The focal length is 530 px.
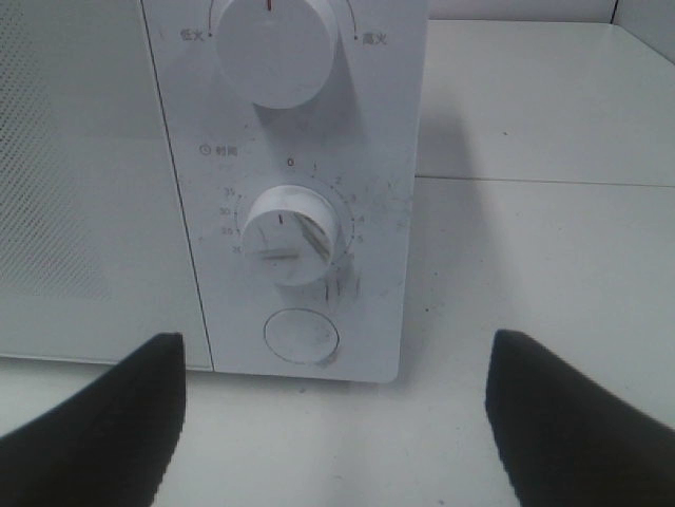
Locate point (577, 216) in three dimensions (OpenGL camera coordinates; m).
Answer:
(0.194, 0.014, -0.429)

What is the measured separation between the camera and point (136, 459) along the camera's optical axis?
3.64 inches

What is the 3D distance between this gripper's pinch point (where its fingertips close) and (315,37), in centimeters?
9.7

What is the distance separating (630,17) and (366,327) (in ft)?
2.926

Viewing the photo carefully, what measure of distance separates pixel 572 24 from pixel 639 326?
81.7cm

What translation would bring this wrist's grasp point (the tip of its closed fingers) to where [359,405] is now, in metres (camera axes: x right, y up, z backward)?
(0.011, -0.057, -0.153)

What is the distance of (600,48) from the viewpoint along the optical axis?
84.5 centimetres

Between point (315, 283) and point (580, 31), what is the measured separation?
2.988ft

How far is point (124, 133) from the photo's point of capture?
0.200m

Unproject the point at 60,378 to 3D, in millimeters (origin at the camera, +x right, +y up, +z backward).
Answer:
(-150, -78, -287)

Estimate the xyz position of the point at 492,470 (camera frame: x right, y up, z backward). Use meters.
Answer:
(0.071, -0.109, -0.244)

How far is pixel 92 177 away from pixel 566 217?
35.5 centimetres

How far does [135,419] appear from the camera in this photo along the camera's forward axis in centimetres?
9.2

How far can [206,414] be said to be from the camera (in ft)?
0.882

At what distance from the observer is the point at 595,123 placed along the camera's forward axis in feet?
1.912

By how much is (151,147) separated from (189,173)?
0.055 ft

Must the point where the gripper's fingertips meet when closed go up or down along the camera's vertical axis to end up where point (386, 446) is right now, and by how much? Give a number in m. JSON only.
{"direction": "down", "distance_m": 0.071}

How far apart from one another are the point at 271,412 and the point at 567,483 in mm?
203

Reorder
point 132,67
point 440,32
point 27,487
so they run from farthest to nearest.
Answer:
point 440,32, point 132,67, point 27,487

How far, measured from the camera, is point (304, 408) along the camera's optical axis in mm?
271

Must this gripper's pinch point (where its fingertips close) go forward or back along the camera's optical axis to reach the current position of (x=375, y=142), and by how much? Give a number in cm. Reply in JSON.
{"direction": "forward", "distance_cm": 7.0}

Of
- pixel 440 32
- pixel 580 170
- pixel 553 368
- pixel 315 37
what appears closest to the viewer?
pixel 553 368

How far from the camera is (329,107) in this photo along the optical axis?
0.606 ft

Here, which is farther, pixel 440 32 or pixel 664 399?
pixel 440 32

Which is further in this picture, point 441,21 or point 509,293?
point 441,21

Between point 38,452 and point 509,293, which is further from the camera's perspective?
point 509,293

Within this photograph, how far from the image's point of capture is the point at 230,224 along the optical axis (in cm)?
21.7
